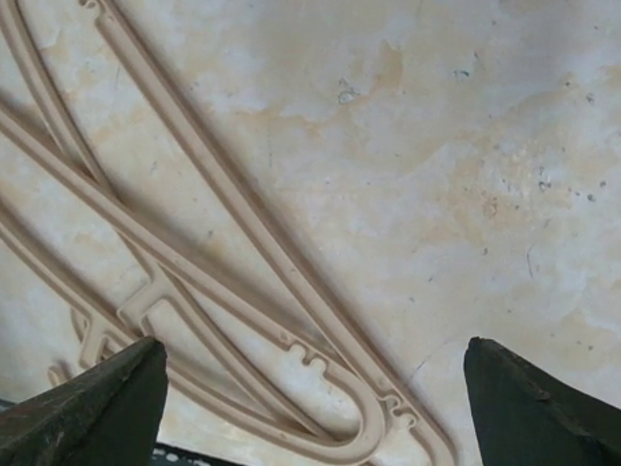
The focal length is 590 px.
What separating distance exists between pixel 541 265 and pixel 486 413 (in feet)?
0.532

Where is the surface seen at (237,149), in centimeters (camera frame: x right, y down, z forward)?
(-4.0, -4.6, 33.2)

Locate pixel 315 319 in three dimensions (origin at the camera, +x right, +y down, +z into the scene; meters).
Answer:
(0.003, 0.051, 0.344)

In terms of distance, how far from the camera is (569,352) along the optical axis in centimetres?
28.2

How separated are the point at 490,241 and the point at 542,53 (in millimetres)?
88

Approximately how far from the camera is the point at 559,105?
0.807ft

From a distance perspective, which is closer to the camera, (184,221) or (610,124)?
(610,124)

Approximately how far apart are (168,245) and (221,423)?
14.0cm

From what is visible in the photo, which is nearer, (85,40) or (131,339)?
(85,40)

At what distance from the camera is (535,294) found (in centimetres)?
28.0

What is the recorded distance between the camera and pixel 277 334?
36.8 cm

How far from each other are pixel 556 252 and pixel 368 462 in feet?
0.629

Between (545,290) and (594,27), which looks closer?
(594,27)

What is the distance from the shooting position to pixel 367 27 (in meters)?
0.272

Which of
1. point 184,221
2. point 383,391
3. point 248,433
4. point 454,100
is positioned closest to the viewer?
point 454,100

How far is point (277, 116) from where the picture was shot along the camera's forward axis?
0.312m

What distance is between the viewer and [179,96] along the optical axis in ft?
1.108

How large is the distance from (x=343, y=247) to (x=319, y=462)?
166mm

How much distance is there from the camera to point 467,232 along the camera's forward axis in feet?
0.937

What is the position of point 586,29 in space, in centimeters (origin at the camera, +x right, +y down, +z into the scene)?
(10.9, -8.0, 23.1)

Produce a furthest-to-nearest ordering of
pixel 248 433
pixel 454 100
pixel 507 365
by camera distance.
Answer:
1. pixel 248 433
2. pixel 454 100
3. pixel 507 365

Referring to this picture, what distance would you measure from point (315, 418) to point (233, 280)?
0.107 metres

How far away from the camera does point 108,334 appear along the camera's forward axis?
17.61 inches
